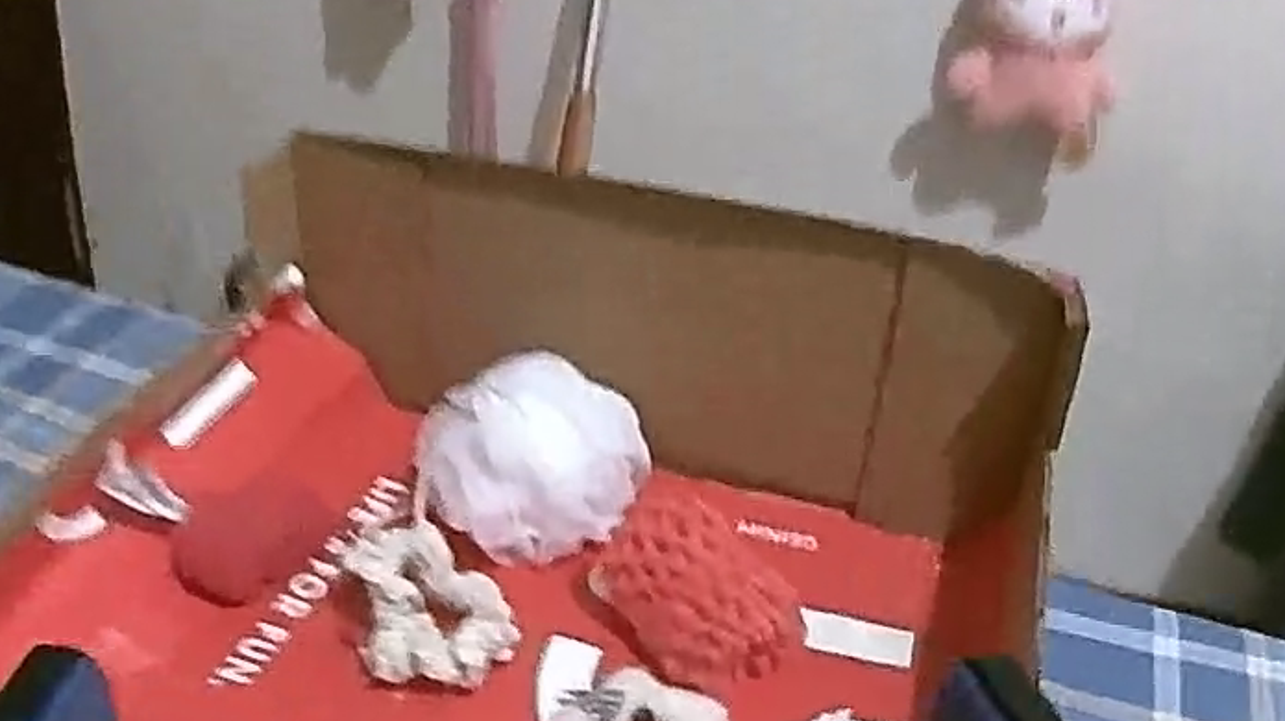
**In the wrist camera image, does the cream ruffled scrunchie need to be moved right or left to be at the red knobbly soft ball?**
Right.

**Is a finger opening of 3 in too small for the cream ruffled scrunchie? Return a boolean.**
False

